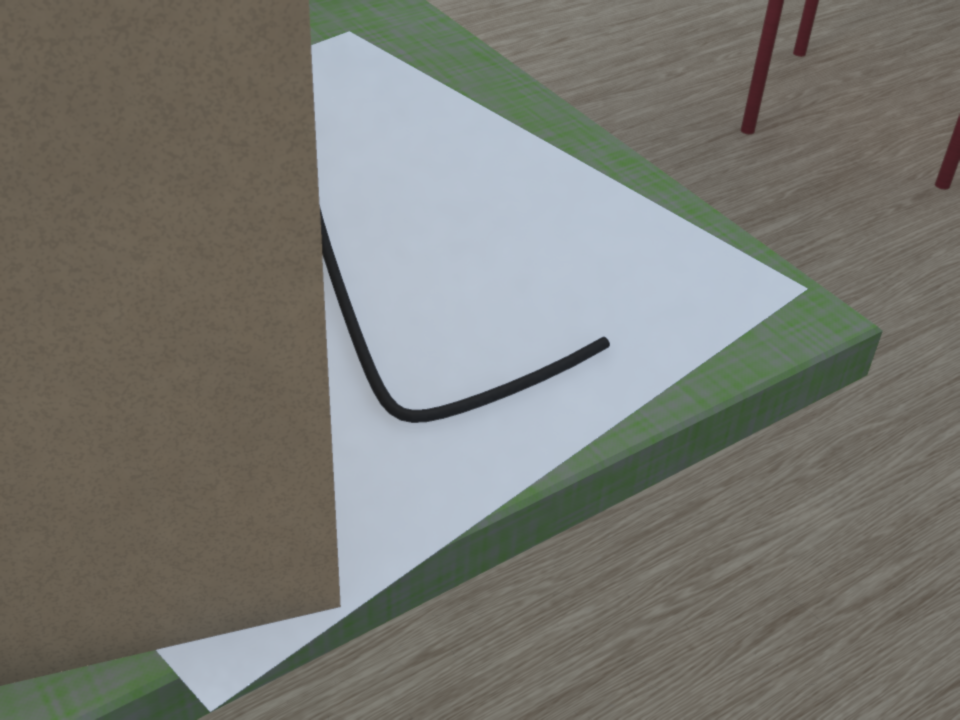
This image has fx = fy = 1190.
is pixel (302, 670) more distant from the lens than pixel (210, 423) Yep.
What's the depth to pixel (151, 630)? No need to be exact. Around 14 inches.
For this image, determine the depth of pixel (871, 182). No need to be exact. Around 88 inches.
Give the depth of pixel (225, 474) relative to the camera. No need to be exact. Around 13 inches.
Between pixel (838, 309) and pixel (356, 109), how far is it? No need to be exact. Around 11 inches.
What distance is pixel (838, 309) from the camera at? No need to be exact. Around 20 inches.
